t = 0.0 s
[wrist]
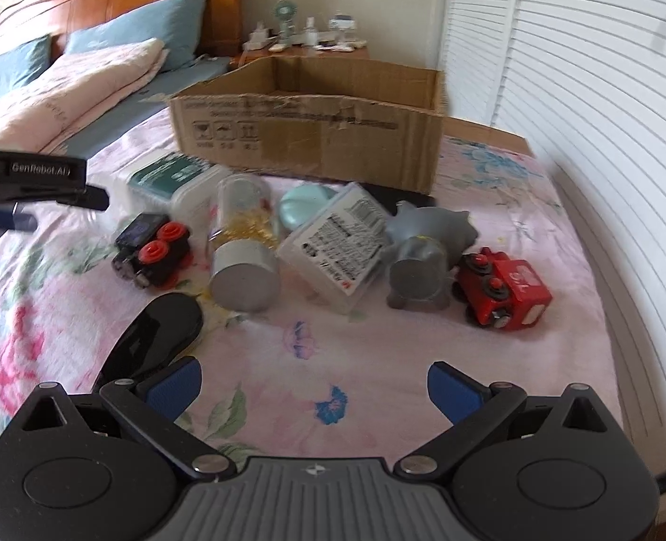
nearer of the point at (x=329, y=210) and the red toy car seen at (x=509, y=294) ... red toy car seen at (x=509, y=294)
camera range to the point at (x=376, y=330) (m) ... 0.197
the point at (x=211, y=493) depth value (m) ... 0.046
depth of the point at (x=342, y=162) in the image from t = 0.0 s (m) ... 0.289
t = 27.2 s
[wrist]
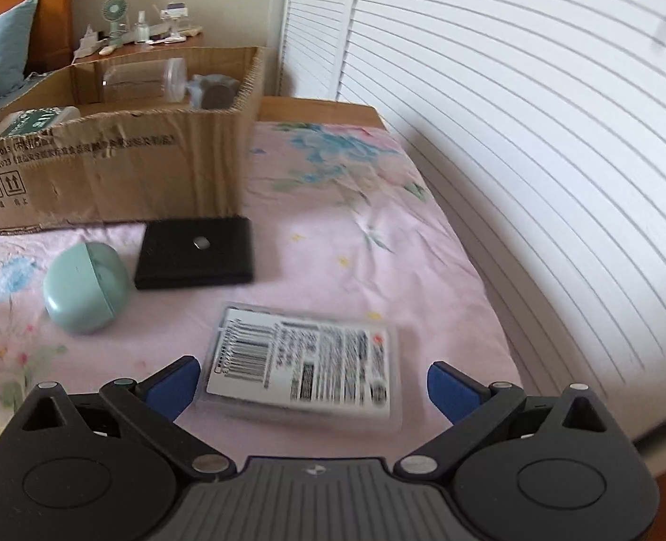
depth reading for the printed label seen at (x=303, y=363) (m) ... 0.158
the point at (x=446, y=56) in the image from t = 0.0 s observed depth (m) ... 1.206
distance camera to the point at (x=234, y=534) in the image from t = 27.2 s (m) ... 0.039
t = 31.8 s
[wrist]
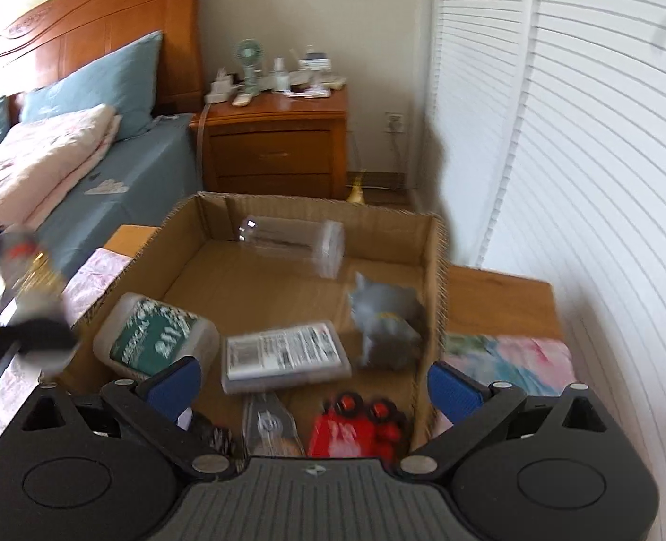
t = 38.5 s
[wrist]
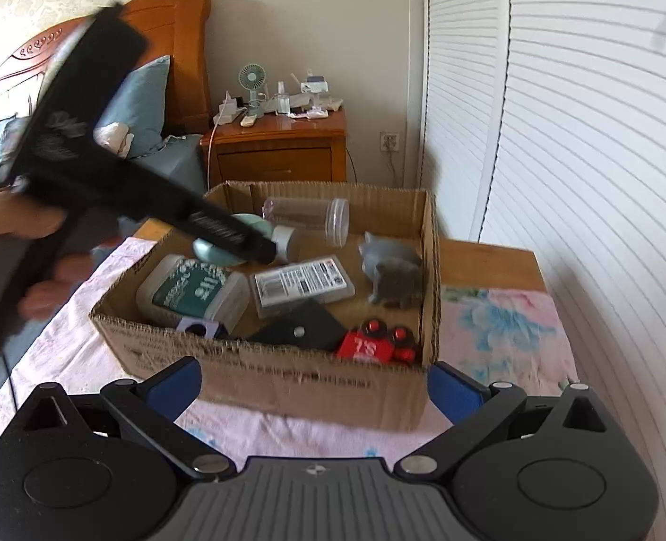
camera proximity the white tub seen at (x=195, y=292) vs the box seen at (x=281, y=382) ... box
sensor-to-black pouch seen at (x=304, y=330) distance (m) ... 0.262
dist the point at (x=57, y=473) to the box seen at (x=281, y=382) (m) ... 0.173
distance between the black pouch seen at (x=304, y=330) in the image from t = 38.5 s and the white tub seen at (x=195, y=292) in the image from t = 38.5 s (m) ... 0.093
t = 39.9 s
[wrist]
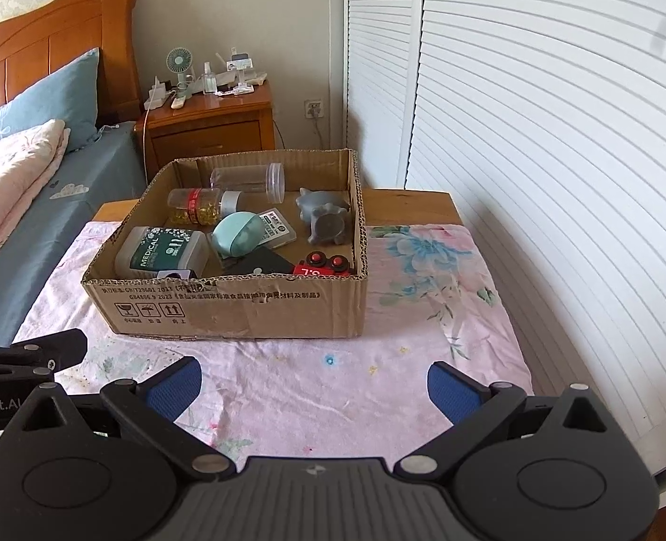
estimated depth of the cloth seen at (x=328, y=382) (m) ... 0.279
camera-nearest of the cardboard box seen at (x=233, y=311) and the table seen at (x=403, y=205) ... cardboard box
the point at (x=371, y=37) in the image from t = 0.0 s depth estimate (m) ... 1.272
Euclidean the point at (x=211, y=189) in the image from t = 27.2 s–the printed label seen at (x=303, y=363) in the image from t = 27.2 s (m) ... 0.114
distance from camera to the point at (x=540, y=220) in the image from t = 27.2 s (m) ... 0.306
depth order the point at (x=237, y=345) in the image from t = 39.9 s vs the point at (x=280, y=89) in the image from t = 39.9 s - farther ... point at (x=280, y=89) in the image from t = 39.9 s
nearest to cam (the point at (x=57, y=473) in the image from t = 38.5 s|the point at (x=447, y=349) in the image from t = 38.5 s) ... point at (x=57, y=473) in the image from t = 38.5 s
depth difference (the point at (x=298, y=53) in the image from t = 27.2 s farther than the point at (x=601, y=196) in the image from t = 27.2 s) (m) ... 0.808
